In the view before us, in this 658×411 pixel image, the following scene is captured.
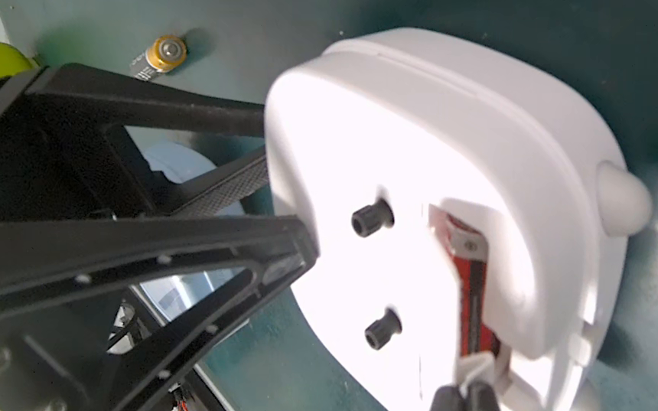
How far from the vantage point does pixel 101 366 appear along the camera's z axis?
0.162 meters

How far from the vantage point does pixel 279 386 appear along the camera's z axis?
34.7 cm

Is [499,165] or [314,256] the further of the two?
[314,256]

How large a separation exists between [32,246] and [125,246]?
1.8cm

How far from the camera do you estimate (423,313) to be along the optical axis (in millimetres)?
118

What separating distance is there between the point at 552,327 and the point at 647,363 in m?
0.046

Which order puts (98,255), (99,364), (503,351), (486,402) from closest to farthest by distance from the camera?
1. (486,402)
2. (503,351)
3. (98,255)
4. (99,364)

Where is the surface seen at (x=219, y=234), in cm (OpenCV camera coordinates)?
(-2.5, 0.6, 14.1)

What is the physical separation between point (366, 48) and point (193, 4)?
0.150 m

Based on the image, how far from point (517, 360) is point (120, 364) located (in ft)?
0.371

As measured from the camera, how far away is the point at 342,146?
4.67 inches

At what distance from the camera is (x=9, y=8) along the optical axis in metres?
0.559

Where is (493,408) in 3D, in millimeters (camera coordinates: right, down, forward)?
(27, 30, 84)

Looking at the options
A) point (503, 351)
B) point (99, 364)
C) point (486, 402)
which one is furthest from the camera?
point (99, 364)

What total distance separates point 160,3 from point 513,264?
240mm

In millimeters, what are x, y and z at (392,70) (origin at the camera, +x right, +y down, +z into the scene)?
(15, -28, 113)

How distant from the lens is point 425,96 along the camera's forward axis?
10.5 cm

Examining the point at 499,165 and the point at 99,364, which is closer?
the point at 499,165

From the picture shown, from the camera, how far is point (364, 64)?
11.7 cm

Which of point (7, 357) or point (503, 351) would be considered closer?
point (503, 351)

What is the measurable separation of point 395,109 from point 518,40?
39 millimetres

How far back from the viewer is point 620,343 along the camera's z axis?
12.4 cm

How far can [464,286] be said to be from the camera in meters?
0.104
